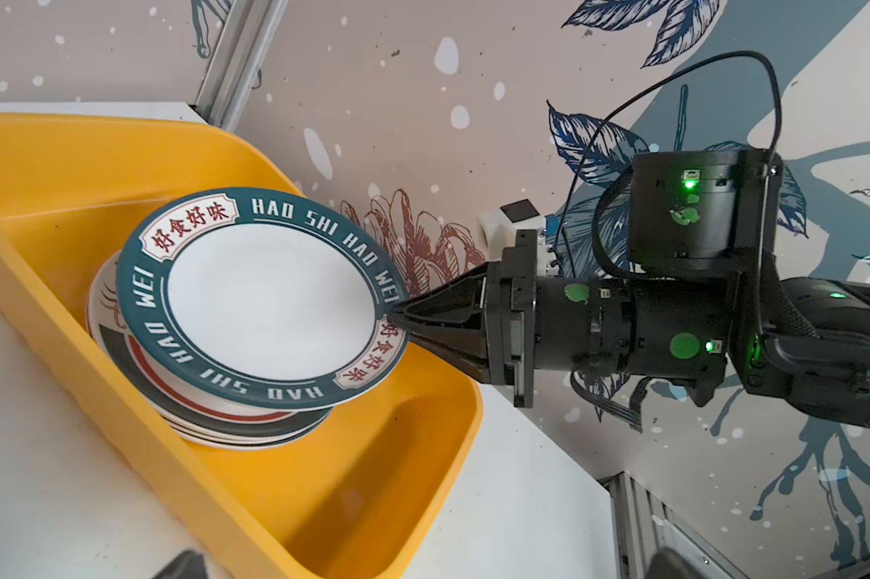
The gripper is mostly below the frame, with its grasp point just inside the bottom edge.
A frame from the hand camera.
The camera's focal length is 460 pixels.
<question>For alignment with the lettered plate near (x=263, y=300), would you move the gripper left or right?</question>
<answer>left</answer>
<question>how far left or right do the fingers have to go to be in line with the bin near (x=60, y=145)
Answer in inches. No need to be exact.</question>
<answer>10 inches left</answer>
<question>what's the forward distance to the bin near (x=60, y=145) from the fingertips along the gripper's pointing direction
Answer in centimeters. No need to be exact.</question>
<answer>roughly 27 centimeters</answer>
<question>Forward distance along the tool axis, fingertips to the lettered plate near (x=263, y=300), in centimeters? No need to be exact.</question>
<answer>roughly 21 centimeters</answer>
